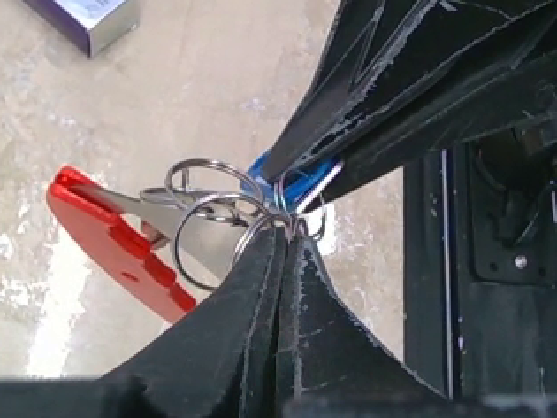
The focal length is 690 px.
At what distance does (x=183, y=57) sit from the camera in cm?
53.1

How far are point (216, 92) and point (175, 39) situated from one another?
2.14 inches

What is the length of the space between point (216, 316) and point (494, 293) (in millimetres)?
448

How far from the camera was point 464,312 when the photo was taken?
0.505m

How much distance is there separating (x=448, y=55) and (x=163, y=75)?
0.400 m

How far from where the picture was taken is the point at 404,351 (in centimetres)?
49.4

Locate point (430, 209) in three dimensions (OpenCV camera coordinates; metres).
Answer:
(0.118, 0.000, 0.533)

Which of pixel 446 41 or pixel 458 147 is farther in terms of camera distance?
pixel 458 147

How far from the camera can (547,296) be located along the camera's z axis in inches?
20.37

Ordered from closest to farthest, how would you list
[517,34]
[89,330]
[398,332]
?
[517,34] → [89,330] → [398,332]

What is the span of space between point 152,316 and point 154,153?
0.115m

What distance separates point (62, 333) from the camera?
1.489 ft

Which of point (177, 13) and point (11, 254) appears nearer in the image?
point (11, 254)

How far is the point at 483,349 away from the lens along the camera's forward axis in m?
0.499

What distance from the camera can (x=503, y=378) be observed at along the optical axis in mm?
495

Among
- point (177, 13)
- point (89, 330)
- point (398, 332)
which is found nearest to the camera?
point (89, 330)

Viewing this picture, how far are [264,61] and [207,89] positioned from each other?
5.3cm

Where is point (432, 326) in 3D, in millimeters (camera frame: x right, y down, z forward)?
(112, 84, 504)

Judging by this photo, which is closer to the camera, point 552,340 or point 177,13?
point 552,340

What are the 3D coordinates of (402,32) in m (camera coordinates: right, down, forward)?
(0.027, -0.039, 0.148)

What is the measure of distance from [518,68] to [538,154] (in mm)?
317

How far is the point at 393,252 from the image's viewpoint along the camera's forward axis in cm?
51.5

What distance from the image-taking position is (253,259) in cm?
12.8
